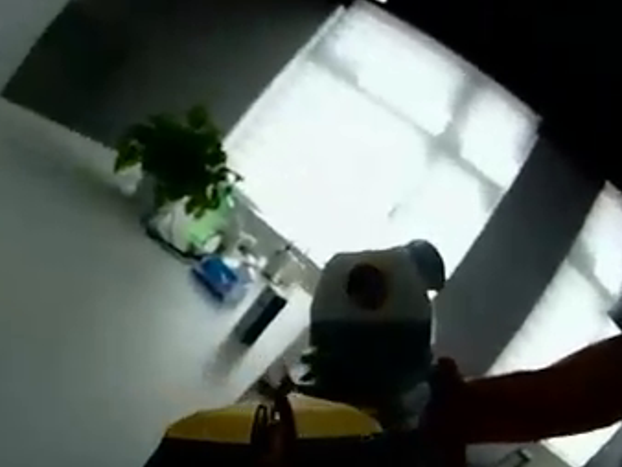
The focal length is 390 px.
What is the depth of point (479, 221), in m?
2.37
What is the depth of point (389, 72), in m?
2.62
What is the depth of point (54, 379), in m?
0.33
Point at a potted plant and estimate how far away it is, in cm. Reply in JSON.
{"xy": [181, 155], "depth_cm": 114.0}
